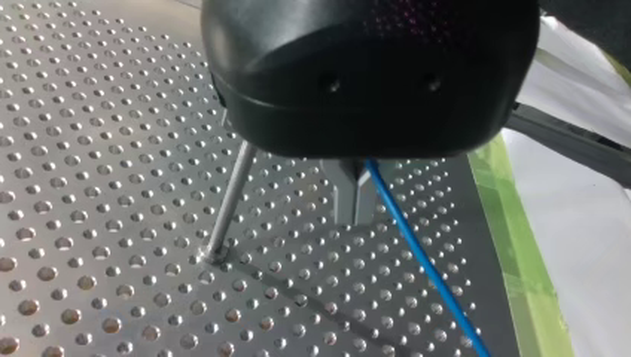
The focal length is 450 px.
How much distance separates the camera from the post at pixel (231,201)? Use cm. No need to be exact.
25 cm, roughly.
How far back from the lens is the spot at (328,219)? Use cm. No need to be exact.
About 34 cm from the camera.
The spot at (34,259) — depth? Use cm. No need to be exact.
It's 24 cm away.
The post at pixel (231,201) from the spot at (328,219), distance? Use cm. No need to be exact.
Roughly 11 cm in a straight line.
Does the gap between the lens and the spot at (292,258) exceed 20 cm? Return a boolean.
true
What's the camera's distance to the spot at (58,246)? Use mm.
The depth is 258 mm.
